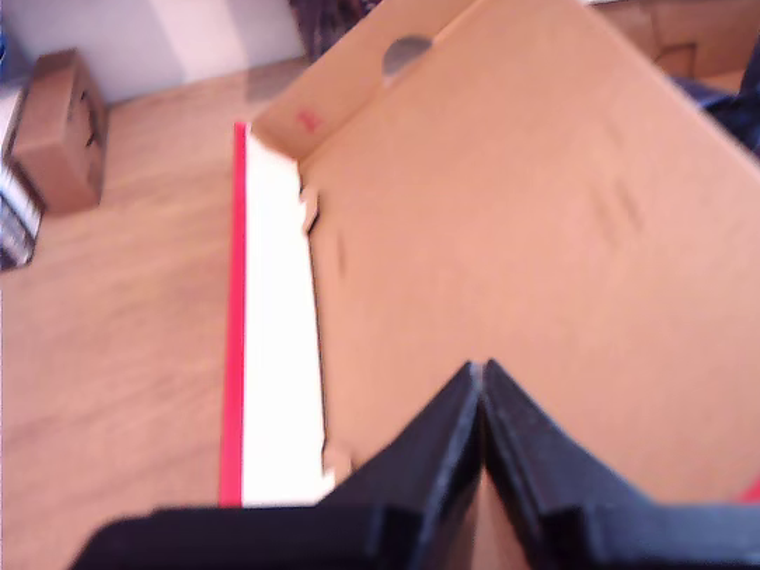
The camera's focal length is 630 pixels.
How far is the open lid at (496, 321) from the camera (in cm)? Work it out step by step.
True size ≈ 19.9 cm
Endpoints: (336, 474), (709, 120)
Size in the image = √((709 - 336)² + (474 - 120)²) = 514 px
Distance = focal length · true size / size in the image = 630 · 19.9 / 514 = 24.4 cm
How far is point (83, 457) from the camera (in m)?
0.295
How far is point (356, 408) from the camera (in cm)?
27.1
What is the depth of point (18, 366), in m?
0.342
